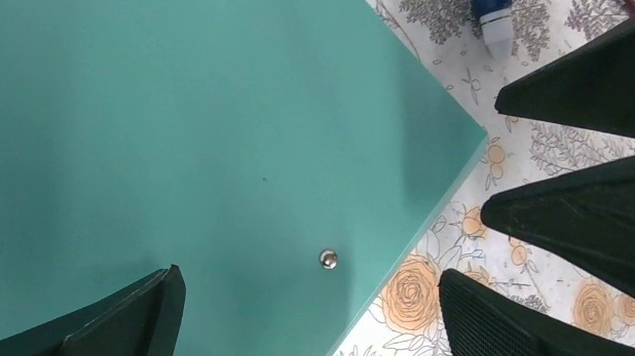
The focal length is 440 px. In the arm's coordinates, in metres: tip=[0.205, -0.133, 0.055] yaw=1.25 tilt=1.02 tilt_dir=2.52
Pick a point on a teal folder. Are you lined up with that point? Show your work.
Teal folder: pixel (145, 118)
Spot straight below the gripper: (273, 270)
Error right in the image ~ -0.050 m
Error up in the image ~ 0.059 m
Image right, in the arm's axes = (cos(yaw), sin(yaw)) = (cos(1.25), sin(1.25)) = (0.315, 0.949)
Image up, in the arm's axes = (-sin(yaw), cos(yaw)) = (-0.949, 0.315)
Move = error right * image right + error up * image up = -0.050 * (0.315, 0.949) + 0.059 * (-0.949, 0.315) = (-0.072, -0.029) m
New position = tip + move = (0.205, -0.133) + (-0.072, -0.029) = (0.133, -0.162) m
Length of the move = sqrt((-0.072)**2 + (-0.029)**2) = 0.078 m
Lined up (within 0.02 m)? 0.078 >= 0.02, so no
